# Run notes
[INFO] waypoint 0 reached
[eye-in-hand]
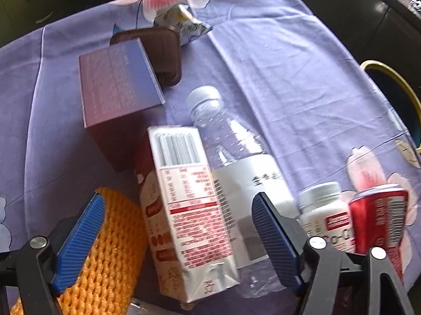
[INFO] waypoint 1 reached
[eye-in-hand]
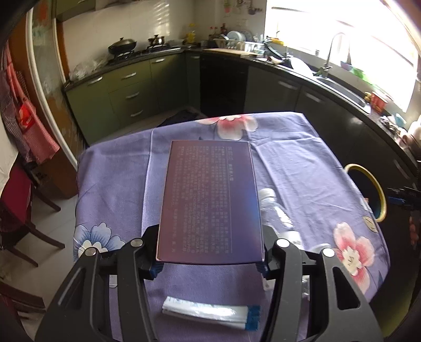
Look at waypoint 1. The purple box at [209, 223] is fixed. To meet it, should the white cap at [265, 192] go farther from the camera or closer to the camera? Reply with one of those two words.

Closer

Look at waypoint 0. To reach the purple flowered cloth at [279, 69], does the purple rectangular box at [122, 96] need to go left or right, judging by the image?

Right

